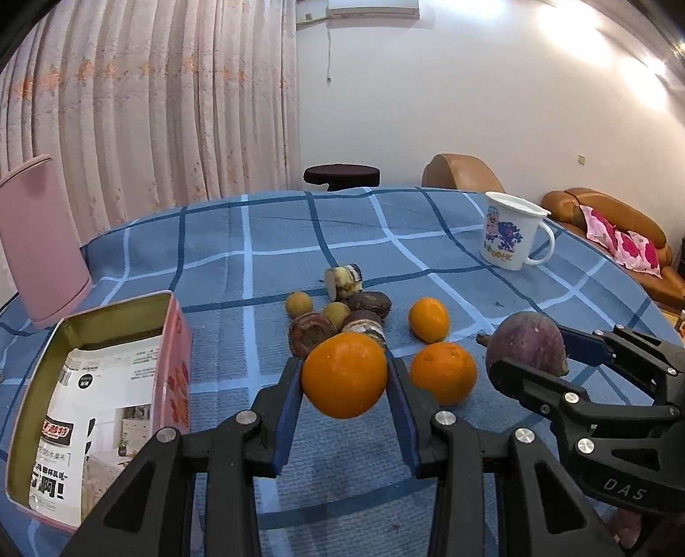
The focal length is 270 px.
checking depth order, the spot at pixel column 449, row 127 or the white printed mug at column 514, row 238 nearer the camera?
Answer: the white printed mug at column 514, row 238
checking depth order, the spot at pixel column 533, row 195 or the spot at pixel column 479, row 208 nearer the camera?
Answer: the spot at pixel column 479, row 208
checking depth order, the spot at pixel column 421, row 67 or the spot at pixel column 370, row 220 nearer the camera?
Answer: the spot at pixel column 370, row 220
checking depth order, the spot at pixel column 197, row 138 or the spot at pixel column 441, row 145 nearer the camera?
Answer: the spot at pixel column 197, row 138
